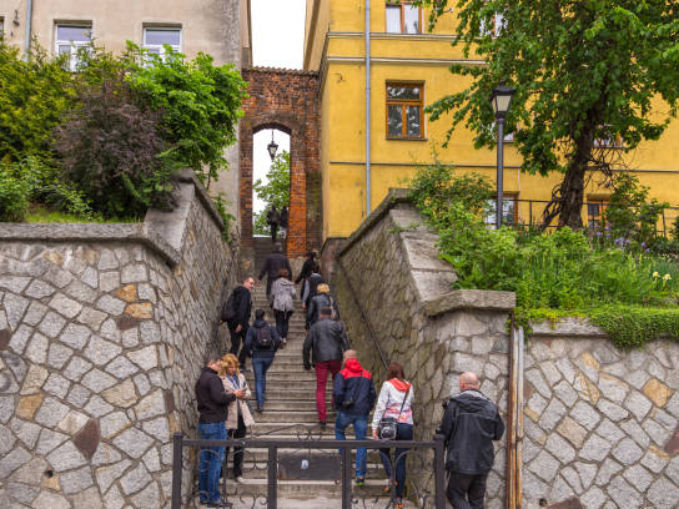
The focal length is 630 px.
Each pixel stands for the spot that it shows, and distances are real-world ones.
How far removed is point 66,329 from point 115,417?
44.4 inches

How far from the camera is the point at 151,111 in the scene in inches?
393

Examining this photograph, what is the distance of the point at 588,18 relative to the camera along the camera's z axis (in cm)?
1111

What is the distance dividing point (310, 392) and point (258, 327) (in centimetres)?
148

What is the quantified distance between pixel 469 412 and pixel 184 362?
3.83 metres

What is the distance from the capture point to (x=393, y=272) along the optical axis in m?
9.82

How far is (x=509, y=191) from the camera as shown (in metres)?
16.4

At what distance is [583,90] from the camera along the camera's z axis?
10632mm

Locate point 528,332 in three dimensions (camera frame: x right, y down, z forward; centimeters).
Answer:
(215, 89, 717)

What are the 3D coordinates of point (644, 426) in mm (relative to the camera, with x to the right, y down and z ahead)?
(3480, 1957, 7179)

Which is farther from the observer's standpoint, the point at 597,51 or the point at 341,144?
the point at 341,144

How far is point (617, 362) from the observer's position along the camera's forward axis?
289 inches

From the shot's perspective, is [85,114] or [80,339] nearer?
[80,339]

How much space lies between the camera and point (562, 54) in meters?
10.8

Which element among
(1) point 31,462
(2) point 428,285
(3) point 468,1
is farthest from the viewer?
(3) point 468,1

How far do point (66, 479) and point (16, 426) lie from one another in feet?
2.57

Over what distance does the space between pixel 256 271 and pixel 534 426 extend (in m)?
11.9

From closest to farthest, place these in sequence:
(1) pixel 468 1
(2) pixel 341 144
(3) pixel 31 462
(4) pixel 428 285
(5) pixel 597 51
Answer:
(3) pixel 31 462
(4) pixel 428 285
(5) pixel 597 51
(1) pixel 468 1
(2) pixel 341 144

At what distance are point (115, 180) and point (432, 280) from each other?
4940 mm

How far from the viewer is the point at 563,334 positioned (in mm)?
7274

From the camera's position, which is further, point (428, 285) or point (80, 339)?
point (428, 285)

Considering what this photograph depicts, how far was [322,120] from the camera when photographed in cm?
1900

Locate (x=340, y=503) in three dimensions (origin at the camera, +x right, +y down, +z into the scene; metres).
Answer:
(0.01, 2.77, 7.02)
